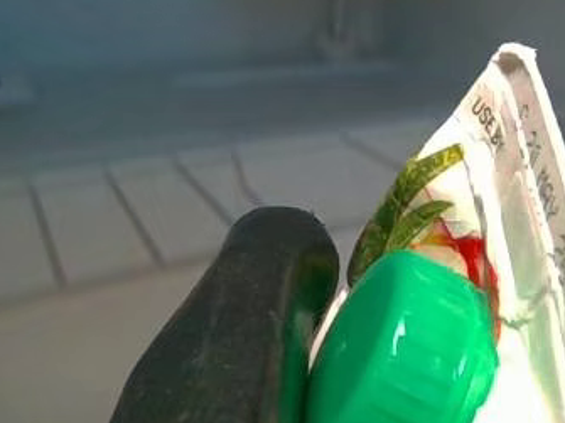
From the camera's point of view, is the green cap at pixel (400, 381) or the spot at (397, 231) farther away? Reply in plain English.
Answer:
The spot at (397, 231) is the more distant one.
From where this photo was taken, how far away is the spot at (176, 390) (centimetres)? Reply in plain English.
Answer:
I'd estimate 6.4 cm.
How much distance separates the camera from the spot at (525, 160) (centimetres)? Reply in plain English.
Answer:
The depth is 7.8 cm.
